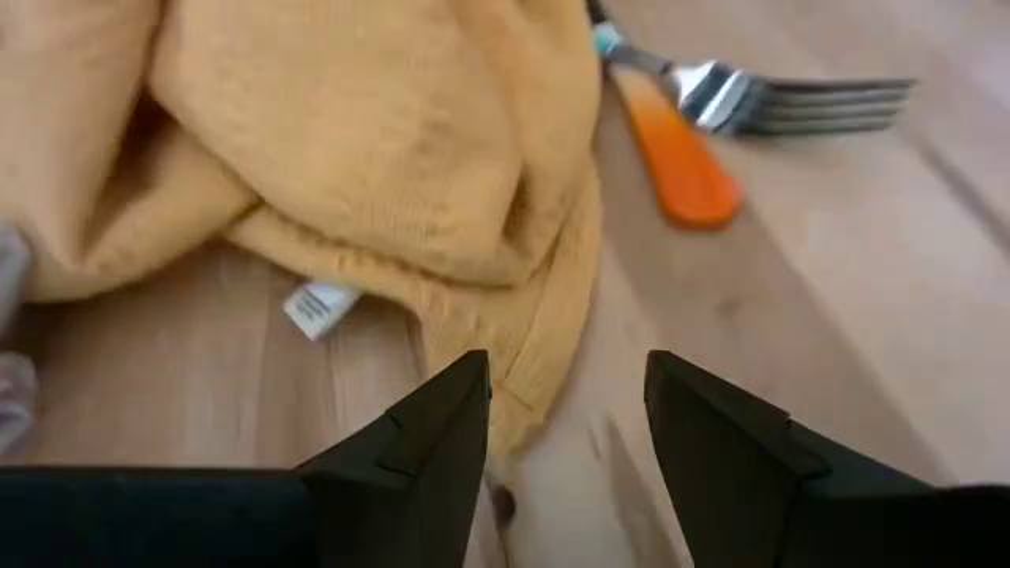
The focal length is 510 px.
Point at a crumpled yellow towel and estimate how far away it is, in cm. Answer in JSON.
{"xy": [363, 142], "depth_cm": 12.0}
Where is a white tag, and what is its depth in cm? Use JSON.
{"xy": [321, 308], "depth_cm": 14.6}
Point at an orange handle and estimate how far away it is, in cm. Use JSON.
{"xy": [679, 158], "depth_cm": 15.9}
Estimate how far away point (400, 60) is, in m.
0.117
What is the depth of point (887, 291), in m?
0.132
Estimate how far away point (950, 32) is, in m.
0.174
